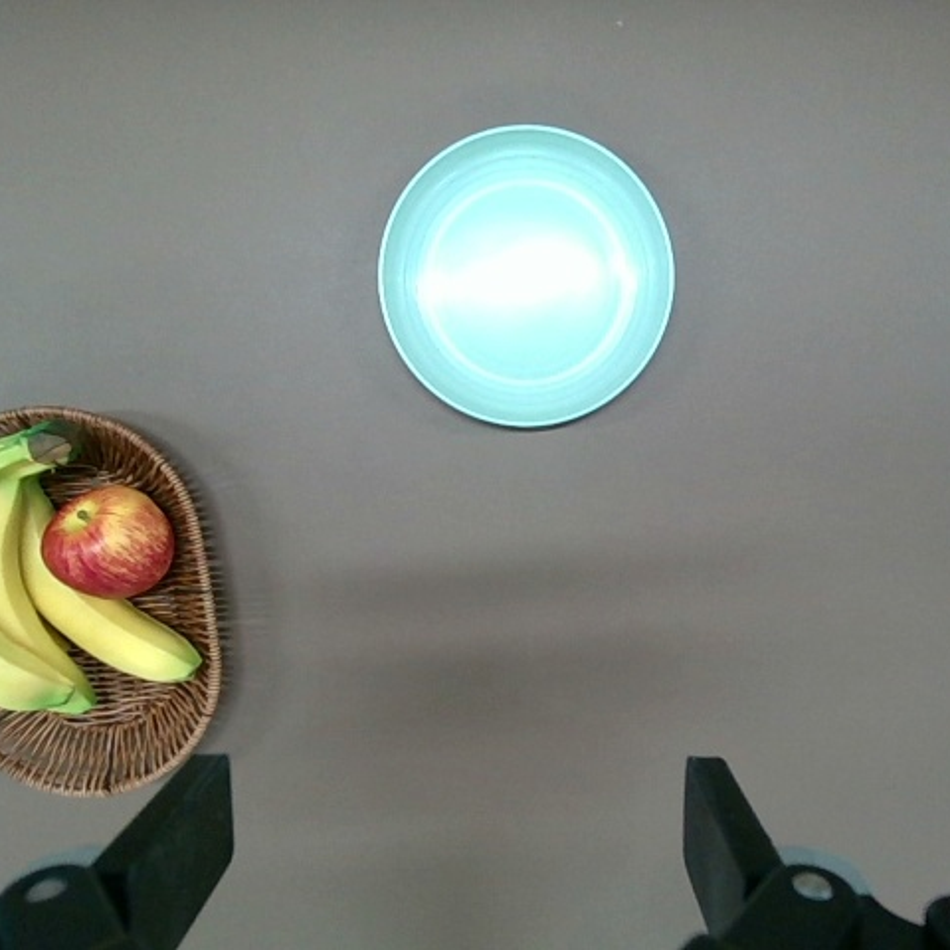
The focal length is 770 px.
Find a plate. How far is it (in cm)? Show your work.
Pixel: (527, 258)
Opposite edges: (459, 141), (593, 409)
Span in the image = √((593 - 459)² + (409 - 141)²) = 300 px
Actual span ≈ 19.8 cm
Depth = focal length · actual span / span in the image = 770 · 19.8 / 300 = 50.8 cm
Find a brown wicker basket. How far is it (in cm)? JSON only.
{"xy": [143, 727], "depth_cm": 55.1}
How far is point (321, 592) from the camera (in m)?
0.559
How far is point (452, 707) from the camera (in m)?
0.569
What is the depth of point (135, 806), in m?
0.582
